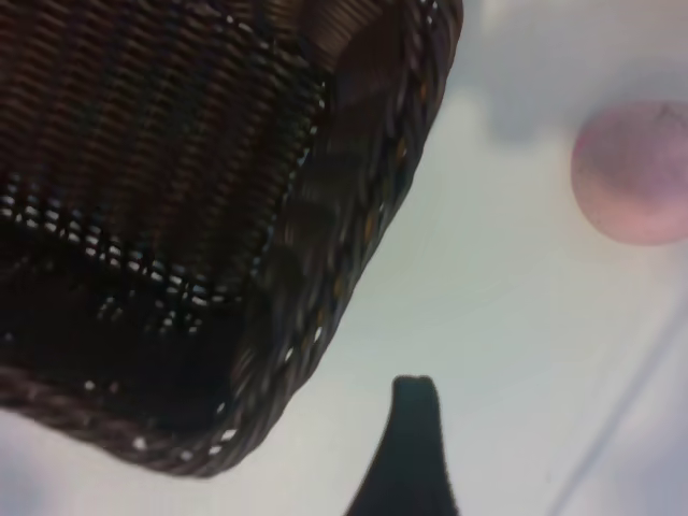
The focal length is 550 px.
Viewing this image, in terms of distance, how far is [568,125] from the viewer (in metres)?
0.298

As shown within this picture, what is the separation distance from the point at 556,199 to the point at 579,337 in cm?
7.6

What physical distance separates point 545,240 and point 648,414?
108 mm

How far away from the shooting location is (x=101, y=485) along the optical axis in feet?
1.055

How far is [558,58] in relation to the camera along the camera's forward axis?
30.0cm

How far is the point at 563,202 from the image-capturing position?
0.300 metres

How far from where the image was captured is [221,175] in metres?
0.287

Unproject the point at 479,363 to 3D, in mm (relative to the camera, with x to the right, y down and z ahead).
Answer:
(73, 65, 304)

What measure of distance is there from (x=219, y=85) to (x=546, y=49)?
17.6 cm

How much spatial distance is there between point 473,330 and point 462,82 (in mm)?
136

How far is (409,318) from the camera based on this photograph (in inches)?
12.08

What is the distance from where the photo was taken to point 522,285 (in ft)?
0.990

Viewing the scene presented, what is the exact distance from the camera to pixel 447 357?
0.305 metres

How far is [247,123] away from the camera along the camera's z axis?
288mm

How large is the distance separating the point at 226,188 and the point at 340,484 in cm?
17.5

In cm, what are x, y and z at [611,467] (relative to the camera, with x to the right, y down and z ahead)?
(14.2, 11.9, 30.0)

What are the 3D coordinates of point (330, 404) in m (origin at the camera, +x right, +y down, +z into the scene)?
(-0.010, 0.090, 0.312)

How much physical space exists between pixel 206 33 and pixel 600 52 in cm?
20.8
